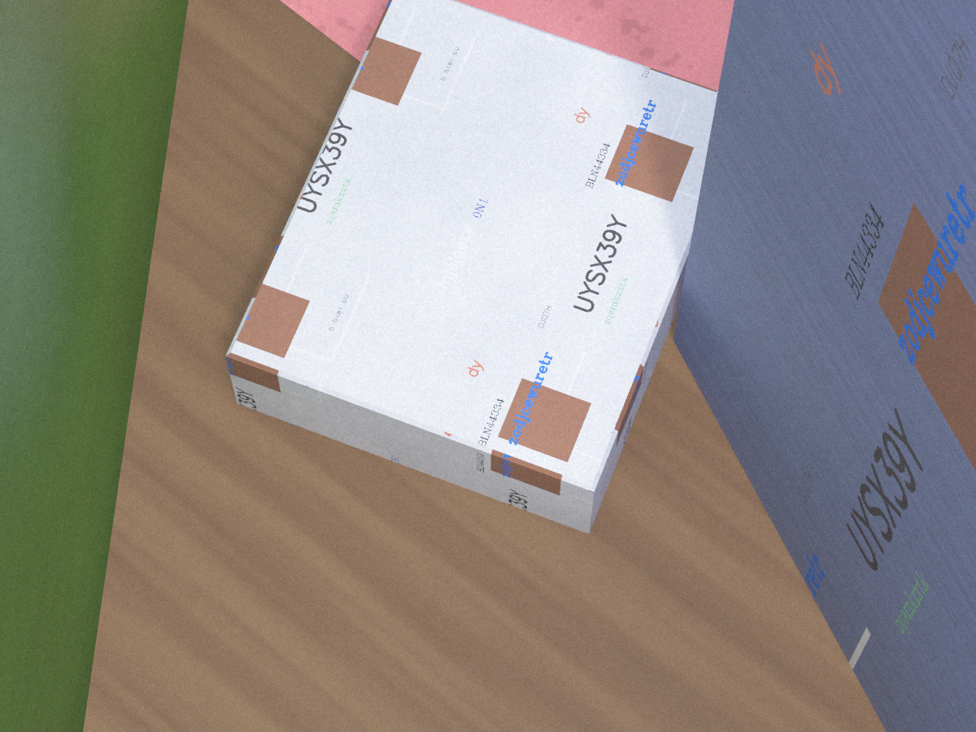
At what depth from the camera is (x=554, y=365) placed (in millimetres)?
499

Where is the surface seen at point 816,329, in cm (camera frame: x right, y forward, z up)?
(5.5, 43.2, 0.6)

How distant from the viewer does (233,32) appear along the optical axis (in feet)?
1.83

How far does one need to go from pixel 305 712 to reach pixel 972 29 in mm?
234

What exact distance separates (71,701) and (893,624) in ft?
0.50

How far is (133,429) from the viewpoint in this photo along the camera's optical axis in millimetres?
524

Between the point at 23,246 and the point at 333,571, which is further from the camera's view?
the point at 333,571

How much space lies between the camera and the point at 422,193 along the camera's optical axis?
51.2 cm

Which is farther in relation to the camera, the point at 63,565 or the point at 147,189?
the point at 147,189

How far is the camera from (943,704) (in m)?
0.46

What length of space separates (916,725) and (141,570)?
153 mm

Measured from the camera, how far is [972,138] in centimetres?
33.3

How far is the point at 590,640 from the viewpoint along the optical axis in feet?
1.67

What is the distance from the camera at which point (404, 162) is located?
515 millimetres

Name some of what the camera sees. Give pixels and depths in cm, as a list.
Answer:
- box (483, 258): 50.7 cm

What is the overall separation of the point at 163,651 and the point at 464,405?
0.08 m

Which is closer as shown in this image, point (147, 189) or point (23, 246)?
point (23, 246)

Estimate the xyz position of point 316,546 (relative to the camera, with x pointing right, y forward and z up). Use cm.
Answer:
(-3.4, 51.5, -3.6)
